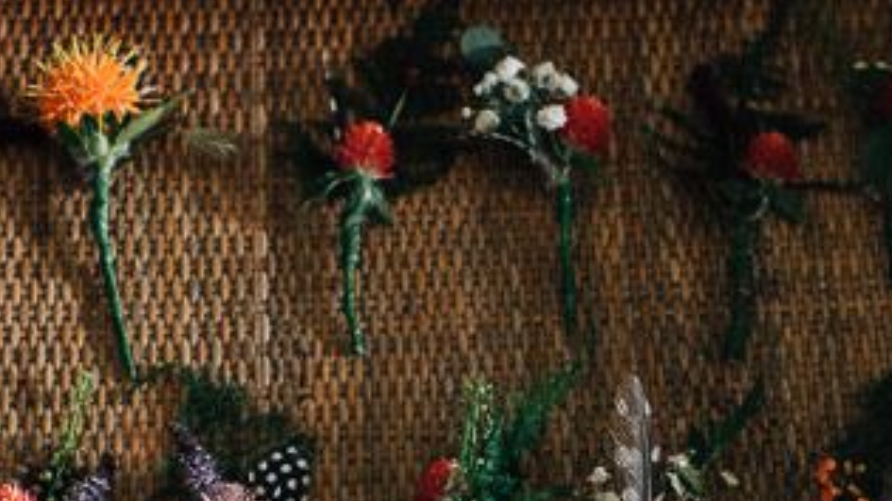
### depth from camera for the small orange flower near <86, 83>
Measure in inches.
40.8 in.

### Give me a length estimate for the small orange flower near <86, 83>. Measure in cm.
3.9 cm.

